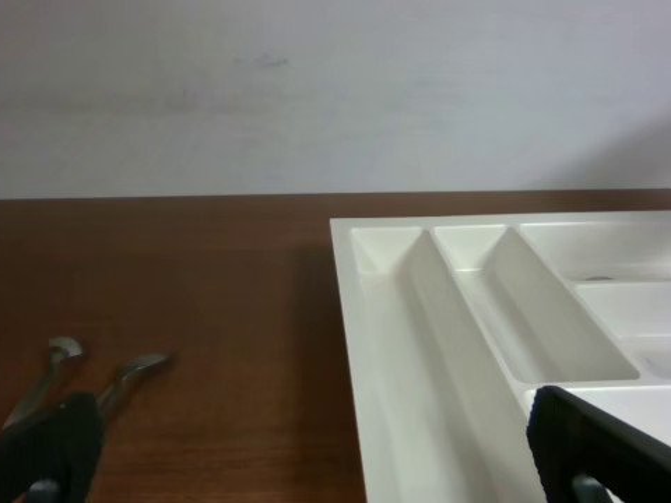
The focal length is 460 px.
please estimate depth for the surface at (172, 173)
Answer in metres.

It's roughly 0.594 metres from the lens.

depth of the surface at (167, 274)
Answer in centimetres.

44.5 centimetres from the camera.

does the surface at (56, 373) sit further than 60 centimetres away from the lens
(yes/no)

no

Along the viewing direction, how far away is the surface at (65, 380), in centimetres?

32.3 centimetres, roughly.

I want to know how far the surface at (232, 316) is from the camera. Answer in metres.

I'd estimate 0.390 metres.

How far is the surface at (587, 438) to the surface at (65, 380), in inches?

I'd say 13.8 inches.

